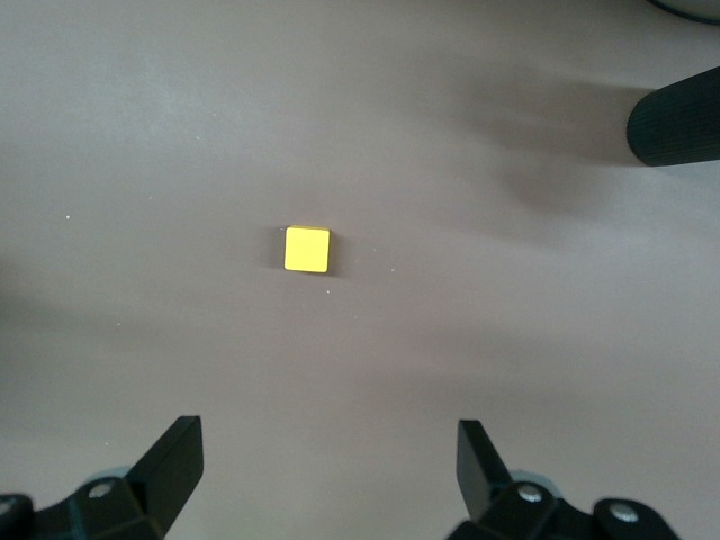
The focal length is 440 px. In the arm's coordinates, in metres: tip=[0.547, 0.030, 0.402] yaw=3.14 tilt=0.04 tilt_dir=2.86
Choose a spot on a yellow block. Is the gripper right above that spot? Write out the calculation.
Yellow block: at (306, 242)
Going straight down, the gripper lands at: (340, 278)
Offset right in the image ≈ -0.038 m
Offset up in the image ≈ 0.051 m
Image right, in the arm's axes = (cos(yaw), sin(yaw)) = (cos(3.14), sin(3.14)) = (-1.000, 0.002)
Image up, in the arm's axes = (-sin(yaw), cos(yaw)) = (-0.002, -1.000)
Move = offset right × image right + offset up × image up = -0.038 × (-1.000, 0.002) + 0.051 × (-0.002, -1.000) = (0.038, -0.051) m
New position = tip + move = (0.547, 0.030) + (0.038, -0.051) = (0.585, -0.021) m
Distance to move = √(0.038² + (-0.051)²) = 0.064 m
Lined up (within 0.02 m)? 0.064 ≥ 0.02, so no
